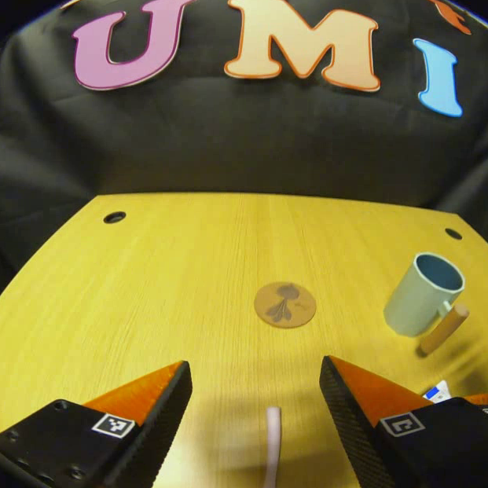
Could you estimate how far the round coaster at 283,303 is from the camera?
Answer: 30 cm
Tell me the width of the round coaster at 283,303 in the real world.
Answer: 7 cm
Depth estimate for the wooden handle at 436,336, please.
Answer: 21 cm
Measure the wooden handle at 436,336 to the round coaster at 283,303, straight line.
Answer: 19 cm
